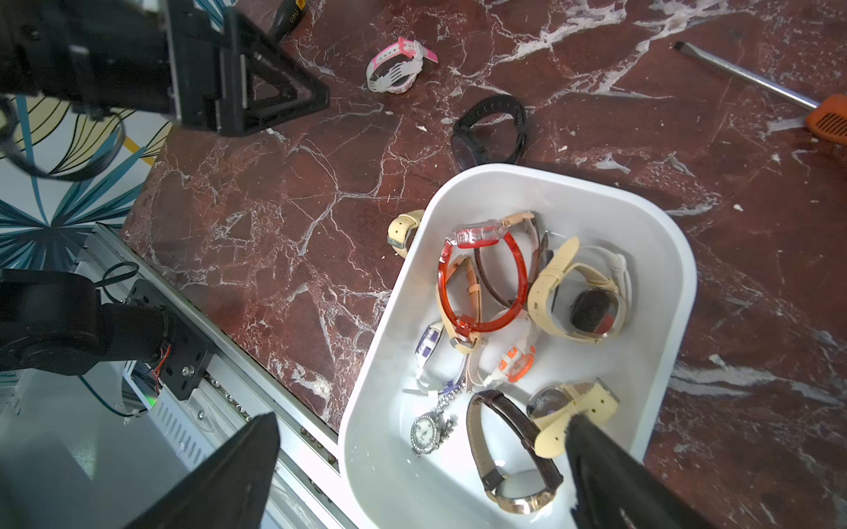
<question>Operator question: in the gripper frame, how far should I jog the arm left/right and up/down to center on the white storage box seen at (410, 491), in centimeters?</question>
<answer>0.5 centimeters to the left and 15.5 centimeters down</answer>
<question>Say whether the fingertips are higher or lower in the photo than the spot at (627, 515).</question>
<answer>higher</answer>
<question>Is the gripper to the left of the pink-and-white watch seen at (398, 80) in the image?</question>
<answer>no</answer>
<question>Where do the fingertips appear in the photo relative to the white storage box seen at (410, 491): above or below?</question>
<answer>above</answer>
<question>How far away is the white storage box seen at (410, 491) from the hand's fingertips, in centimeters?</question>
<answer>16.7 centimeters</answer>
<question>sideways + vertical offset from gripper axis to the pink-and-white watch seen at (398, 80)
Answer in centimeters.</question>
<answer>2.2 centimeters to the left and 10.7 centimeters up</answer>
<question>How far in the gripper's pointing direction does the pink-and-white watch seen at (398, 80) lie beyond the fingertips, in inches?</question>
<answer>12.5 inches</answer>
